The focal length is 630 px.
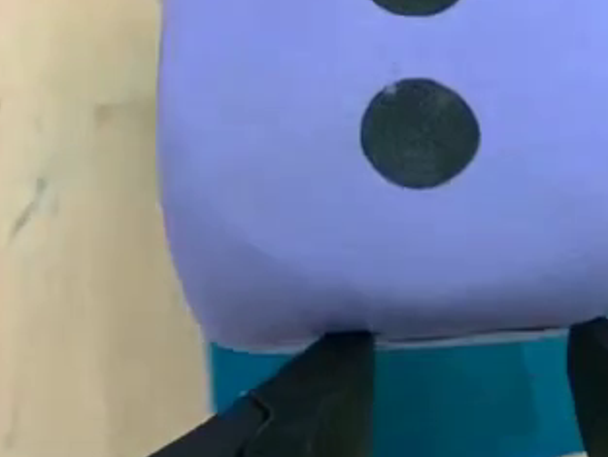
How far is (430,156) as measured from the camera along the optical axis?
0.310ft

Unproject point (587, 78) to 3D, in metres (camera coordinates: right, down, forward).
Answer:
(0.045, -0.024, 0.093)

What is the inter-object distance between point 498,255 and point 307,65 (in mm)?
41

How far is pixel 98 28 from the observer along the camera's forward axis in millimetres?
389

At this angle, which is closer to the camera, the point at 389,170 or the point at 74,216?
the point at 389,170

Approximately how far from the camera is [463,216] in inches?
3.68

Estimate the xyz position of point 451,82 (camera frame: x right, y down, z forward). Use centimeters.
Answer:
(2.3, -2.3, 9.5)

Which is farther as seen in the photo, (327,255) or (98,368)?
(98,368)

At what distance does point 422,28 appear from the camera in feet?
0.318

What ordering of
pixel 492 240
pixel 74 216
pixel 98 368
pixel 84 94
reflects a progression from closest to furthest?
pixel 492 240, pixel 98 368, pixel 74 216, pixel 84 94

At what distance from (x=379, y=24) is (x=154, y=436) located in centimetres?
21.5

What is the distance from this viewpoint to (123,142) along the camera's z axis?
34.4 cm

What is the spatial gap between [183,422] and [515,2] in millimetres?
221

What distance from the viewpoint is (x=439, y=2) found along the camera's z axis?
97mm

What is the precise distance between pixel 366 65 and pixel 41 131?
0.295 m

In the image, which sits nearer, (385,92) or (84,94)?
(385,92)

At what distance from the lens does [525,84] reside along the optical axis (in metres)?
0.094

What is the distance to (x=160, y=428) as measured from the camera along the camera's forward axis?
0.266 metres

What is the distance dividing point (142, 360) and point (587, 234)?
0.227 meters

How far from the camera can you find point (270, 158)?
97 mm

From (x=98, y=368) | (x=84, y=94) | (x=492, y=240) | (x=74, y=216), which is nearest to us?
(x=492, y=240)

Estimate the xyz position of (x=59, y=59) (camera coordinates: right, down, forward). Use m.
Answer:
(-0.135, -0.095, 0.378)

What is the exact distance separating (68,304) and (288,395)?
0.247m
